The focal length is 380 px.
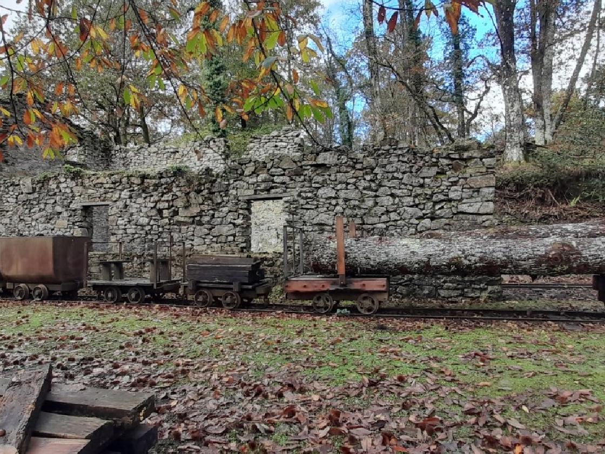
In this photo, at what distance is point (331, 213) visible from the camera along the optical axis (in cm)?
967

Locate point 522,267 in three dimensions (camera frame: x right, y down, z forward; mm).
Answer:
(3773, 699, 6548)

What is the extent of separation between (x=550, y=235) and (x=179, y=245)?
8.86 meters

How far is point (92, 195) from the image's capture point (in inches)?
476

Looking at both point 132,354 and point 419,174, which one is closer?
point 132,354

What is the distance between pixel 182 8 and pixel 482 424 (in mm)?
22042

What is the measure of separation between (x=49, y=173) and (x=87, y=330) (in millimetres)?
9353

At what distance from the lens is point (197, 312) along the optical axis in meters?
7.46

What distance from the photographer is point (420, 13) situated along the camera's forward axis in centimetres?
233

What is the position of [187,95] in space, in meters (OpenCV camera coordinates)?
(-1.01, -1.16, 3.33)

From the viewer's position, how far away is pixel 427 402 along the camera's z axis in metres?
3.35

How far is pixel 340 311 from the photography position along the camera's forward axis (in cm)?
710

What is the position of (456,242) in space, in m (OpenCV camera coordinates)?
(2.80, 0.28, 6.95)

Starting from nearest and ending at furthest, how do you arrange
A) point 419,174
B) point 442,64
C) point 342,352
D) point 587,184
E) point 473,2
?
point 473,2, point 342,352, point 419,174, point 587,184, point 442,64

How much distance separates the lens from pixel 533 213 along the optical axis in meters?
12.5

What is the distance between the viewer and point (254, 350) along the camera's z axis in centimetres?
491

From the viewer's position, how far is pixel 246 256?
26.5ft

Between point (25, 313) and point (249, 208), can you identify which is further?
point (249, 208)

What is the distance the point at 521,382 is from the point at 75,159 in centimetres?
1863

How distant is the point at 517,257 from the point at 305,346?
13.3ft

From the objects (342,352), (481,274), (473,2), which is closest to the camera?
(473,2)

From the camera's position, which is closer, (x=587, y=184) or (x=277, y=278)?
(x=277, y=278)

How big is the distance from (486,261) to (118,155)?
58.1 feet
